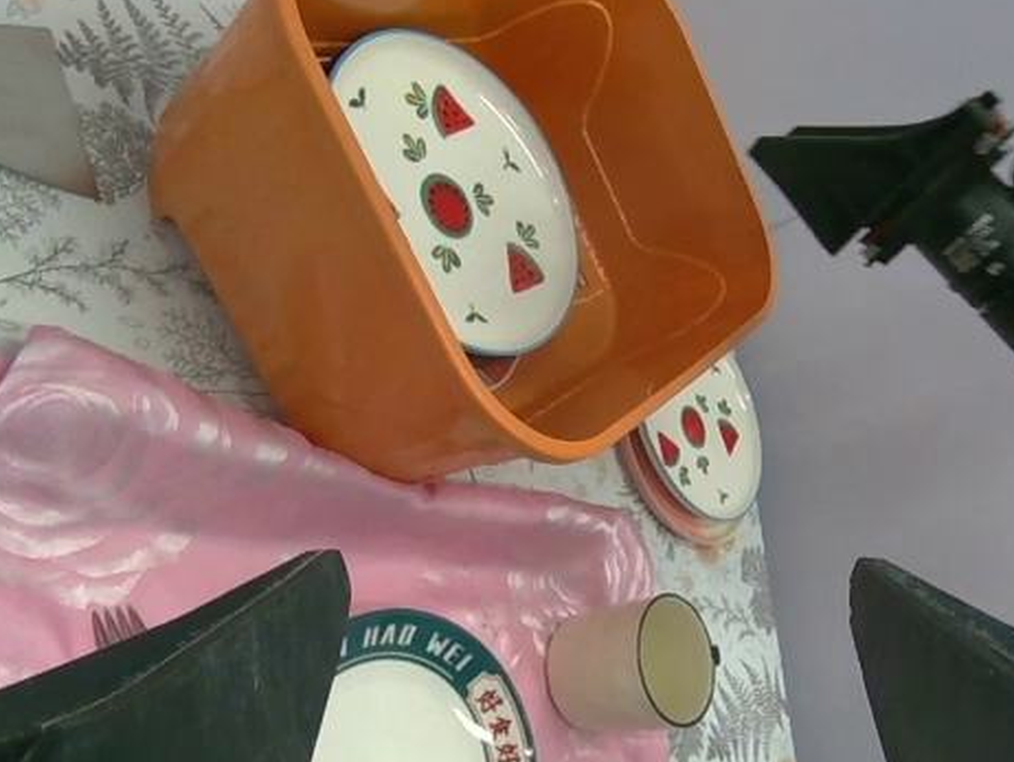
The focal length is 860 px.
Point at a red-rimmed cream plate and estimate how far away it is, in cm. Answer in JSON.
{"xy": [468, 170], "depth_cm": 55.3}
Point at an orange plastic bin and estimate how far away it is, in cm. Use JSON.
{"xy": [262, 178], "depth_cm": 38.0}
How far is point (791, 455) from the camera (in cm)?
93.4
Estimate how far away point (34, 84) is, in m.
0.415
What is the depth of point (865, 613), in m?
0.142
